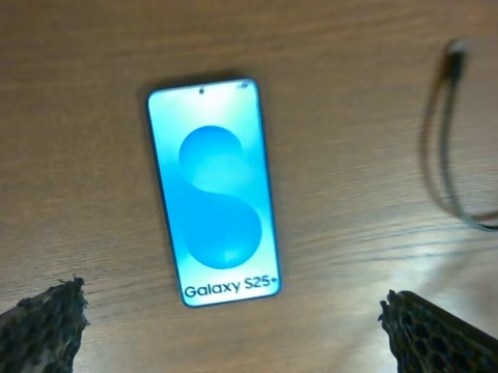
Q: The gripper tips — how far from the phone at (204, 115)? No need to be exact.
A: about 0.16 m
